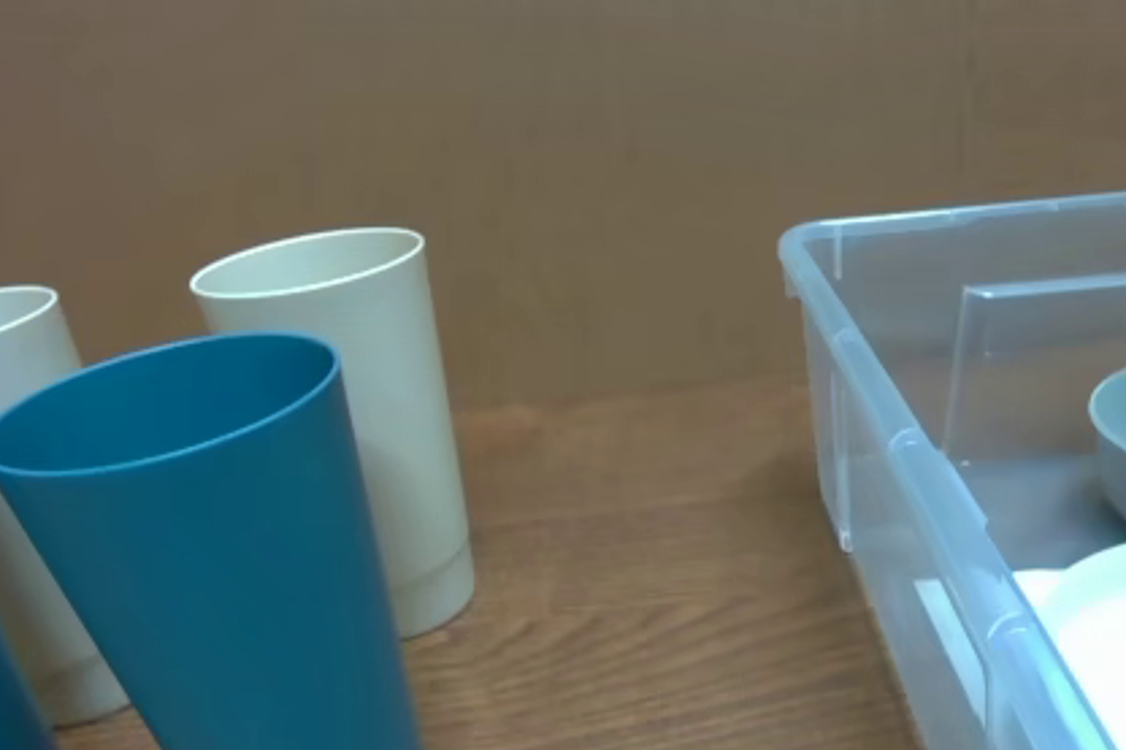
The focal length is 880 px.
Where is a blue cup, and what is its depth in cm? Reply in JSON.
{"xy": [169, 461], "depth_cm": 19.9}
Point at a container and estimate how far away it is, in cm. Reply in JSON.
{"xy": [981, 307], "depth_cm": 43.6}
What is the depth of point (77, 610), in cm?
22.9
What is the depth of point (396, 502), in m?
0.364
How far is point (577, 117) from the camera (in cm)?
52.9
